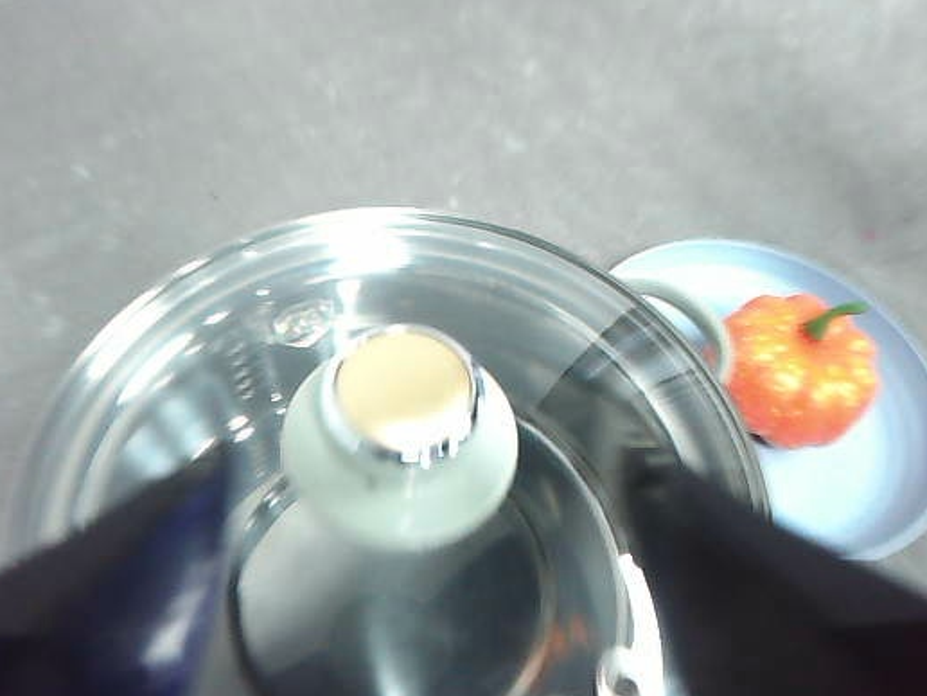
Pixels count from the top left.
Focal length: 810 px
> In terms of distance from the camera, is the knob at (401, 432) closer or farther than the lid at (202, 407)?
closer
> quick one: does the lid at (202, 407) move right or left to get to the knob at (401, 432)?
right
